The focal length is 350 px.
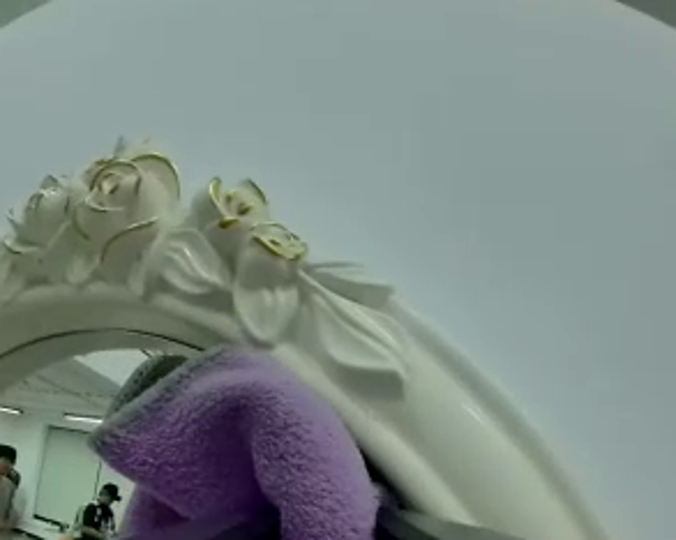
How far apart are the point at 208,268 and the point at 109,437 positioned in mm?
69

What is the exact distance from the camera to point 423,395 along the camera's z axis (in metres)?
0.10

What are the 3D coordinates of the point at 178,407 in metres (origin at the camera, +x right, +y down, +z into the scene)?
(-0.050, 0.041, 0.096)

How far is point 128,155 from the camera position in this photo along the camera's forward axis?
0.15m

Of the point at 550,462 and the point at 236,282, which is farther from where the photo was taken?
the point at 236,282

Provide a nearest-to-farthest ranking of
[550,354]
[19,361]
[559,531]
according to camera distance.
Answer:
1. [559,531]
2. [550,354]
3. [19,361]

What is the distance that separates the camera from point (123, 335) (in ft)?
0.49

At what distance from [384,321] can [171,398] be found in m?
0.07

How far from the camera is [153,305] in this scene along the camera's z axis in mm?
132

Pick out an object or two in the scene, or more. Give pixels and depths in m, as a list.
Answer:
- purple cloth [266, 478]: 0.085 m

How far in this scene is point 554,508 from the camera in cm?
7.9

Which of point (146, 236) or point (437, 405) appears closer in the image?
point (437, 405)

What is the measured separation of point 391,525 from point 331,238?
0.11 meters

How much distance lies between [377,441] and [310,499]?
2.8 centimetres

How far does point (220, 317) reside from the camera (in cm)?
12.4

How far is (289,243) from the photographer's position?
127 millimetres

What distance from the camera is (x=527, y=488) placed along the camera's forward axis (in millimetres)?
83

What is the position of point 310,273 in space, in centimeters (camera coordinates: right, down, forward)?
(-1.0, 0.1, 12.3)
